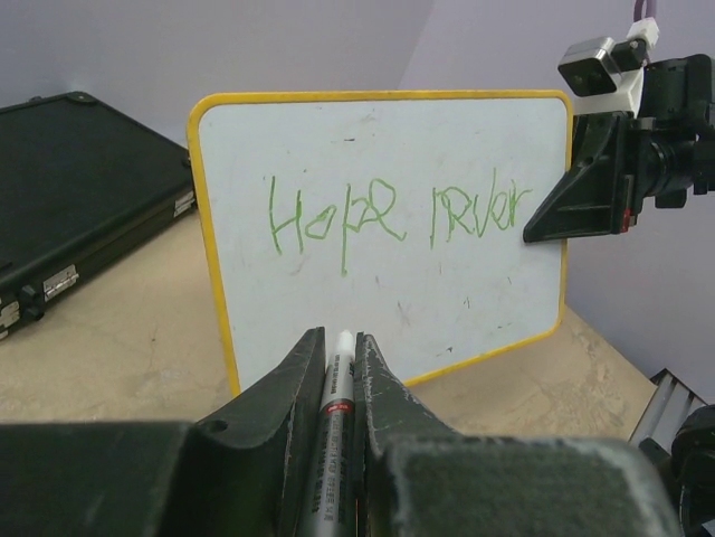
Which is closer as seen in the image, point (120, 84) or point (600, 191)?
point (600, 191)

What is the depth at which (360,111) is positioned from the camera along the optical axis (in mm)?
275

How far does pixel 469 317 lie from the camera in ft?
1.095

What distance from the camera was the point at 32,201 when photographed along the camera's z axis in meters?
0.392

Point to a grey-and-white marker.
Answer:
(336, 386)

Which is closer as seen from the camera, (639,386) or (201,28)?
(201,28)

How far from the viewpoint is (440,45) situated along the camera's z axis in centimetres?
85.6

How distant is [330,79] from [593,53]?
547 millimetres

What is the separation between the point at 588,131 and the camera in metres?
0.361

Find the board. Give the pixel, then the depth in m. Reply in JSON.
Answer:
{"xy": [380, 134], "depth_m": 0.283}

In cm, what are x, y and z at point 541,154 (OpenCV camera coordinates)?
(13.8, -9.1, 33.9)

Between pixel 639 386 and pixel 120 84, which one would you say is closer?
pixel 120 84

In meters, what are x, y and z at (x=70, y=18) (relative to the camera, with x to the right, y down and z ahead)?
(-0.333, -0.287, 0.490)

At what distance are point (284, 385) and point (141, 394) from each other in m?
0.332

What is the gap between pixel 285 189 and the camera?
26.0cm

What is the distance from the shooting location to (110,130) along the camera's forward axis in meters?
0.513

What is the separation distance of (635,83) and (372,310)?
11.43 inches

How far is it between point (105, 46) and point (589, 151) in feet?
1.841

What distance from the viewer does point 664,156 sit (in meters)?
0.380
